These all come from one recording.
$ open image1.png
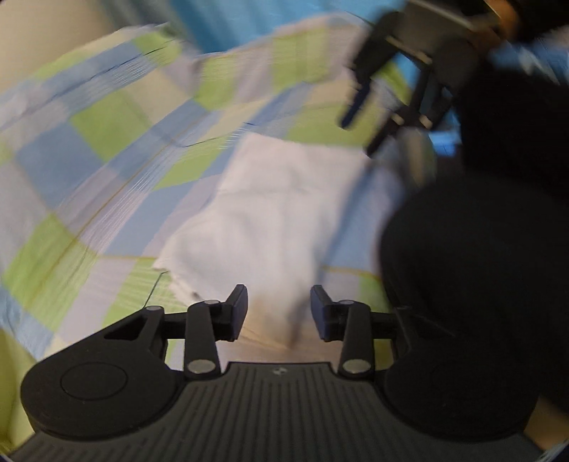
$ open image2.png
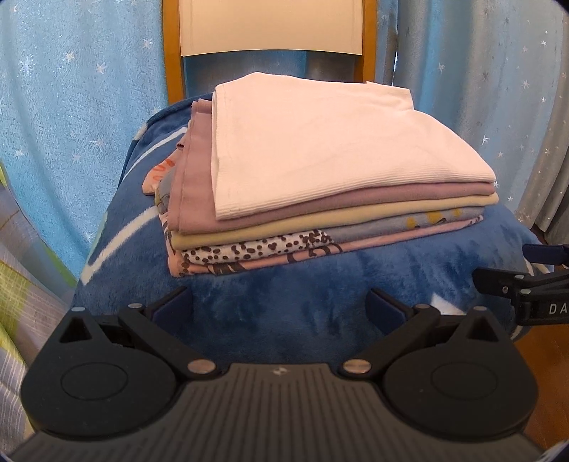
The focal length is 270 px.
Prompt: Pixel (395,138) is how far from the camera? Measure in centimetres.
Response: 19.7 cm.

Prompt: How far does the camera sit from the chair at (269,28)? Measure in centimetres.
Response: 38.0 cm.

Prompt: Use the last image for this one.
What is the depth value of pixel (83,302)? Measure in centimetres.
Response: 14.4 cm.

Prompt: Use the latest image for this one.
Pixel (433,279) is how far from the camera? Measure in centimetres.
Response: 17.0 cm.

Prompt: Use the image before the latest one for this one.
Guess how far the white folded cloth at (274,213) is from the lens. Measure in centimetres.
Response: 24.6 cm.

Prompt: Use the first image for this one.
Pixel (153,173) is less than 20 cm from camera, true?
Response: No.

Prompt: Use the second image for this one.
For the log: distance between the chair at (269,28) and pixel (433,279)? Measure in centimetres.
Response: 47.3 cm.

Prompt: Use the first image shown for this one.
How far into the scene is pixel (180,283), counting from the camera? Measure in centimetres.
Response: 20.4 cm.

